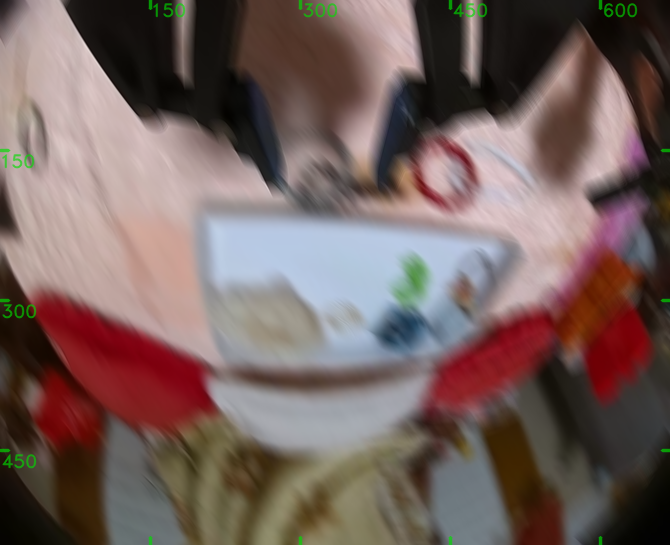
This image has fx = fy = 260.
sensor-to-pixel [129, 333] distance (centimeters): 26.5
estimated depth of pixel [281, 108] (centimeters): 15.5
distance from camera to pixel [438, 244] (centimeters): 25.0
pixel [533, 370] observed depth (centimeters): 122.9
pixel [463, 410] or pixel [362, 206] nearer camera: pixel [362, 206]
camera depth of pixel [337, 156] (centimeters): 18.4
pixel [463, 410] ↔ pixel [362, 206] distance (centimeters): 94.2
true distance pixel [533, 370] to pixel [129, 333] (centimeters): 206.8
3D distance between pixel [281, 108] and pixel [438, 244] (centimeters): 19.4
